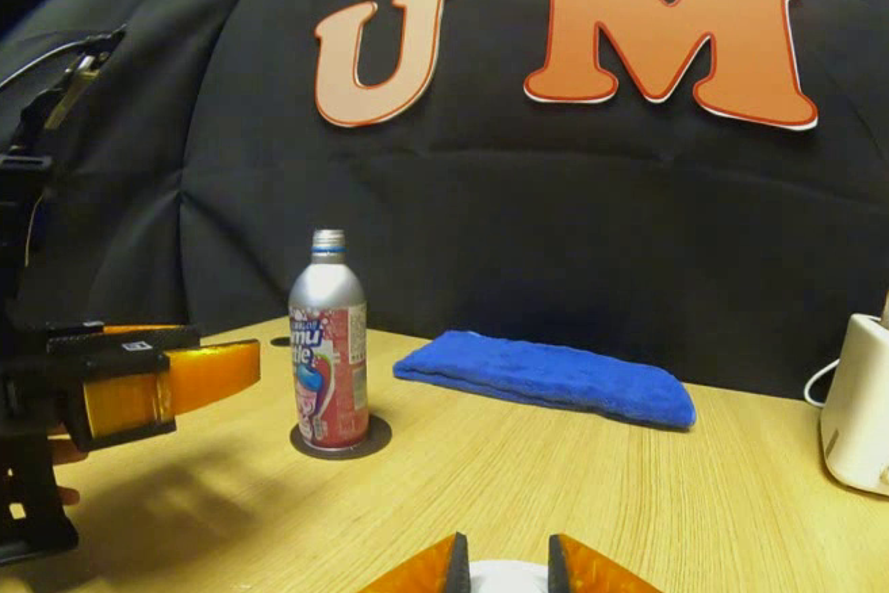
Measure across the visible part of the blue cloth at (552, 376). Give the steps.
Actual size ≈ 36.3 cm
Edge pixels: (414, 352), (690, 400)
Apparent size = √((690 - 414)² + (400 - 352)²) = 280 px
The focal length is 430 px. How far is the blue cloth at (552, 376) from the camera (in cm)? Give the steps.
Depth = focal length × actual size / apparent size = 430 × 36.3 / 280 = 55.7 cm
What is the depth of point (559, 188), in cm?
54.1
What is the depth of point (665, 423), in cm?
45.2
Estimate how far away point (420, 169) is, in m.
0.60
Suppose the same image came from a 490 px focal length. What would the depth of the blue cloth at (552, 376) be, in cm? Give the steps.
Depth = focal length × actual size / apparent size = 490 × 36.3 / 280 = 63.5 cm
